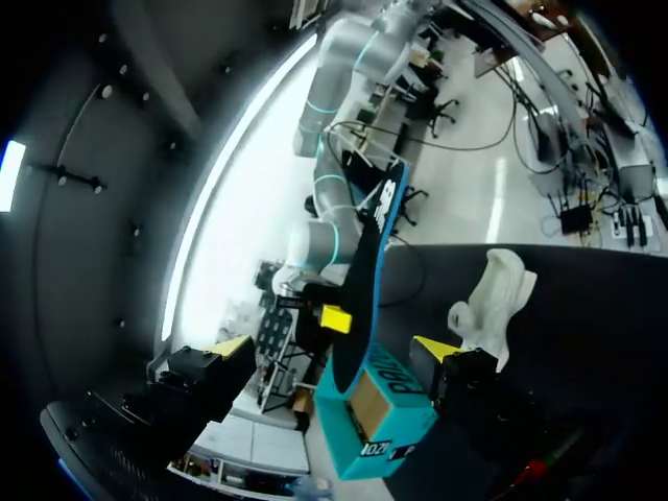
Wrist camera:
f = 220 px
The distance between the camera and the insole @ (x=371, y=245) comes out to 0.2 meters.
The distance between the camera and the spot at (x=452, y=128) comes out to 2.1 meters.
The distance between the camera and the teal shoebox @ (x=376, y=419) comes out to 0.5 meters.
The distance between the camera and the spot at (x=215, y=140) comes out to 2.5 meters.
The distance between the camera and the spot at (x=399, y=91) comes out to 2.8 meters.
The distance between the camera and the spot at (x=498, y=245) comes out to 0.4 meters.
The direct distance between the teal shoebox @ (x=376, y=419) and the insole @ (x=371, y=245) works out to 0.6 meters.
